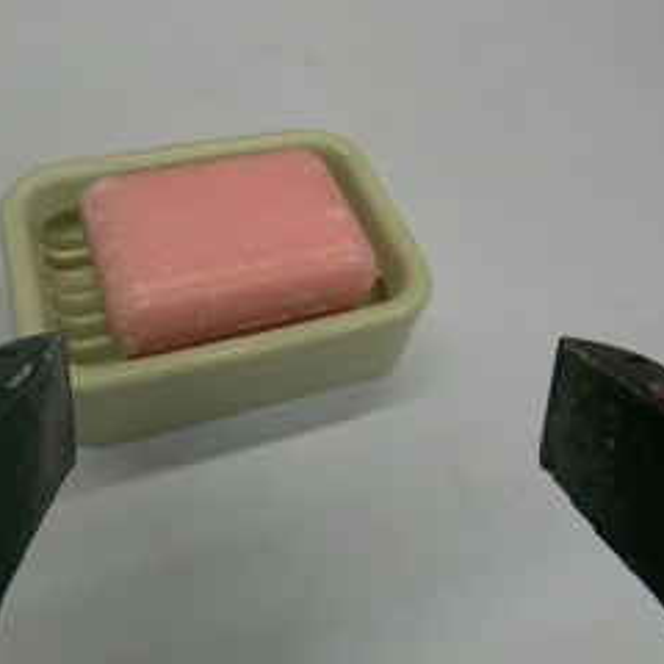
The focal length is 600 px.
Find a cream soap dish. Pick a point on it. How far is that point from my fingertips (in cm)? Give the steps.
Where the fingertips would meet: pixel (300, 372), depth ≈ 11.4 cm
Cream soap dish: pixel (383, 338), depth ≈ 17.9 cm
Forward = object depth - fingertip depth = 17.9 - 11.4 = 6.5 cm
Right of the fingertips ≈ 3.0 cm
Down from the fingertips ≈ -0.6 cm
Total distance = √(forward² + right² + down²) = √(6.5² + 3.0² + (-0.6)²) = 7.2 cm
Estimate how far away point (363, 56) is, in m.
0.30
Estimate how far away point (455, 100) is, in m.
0.28
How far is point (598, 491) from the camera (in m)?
0.08
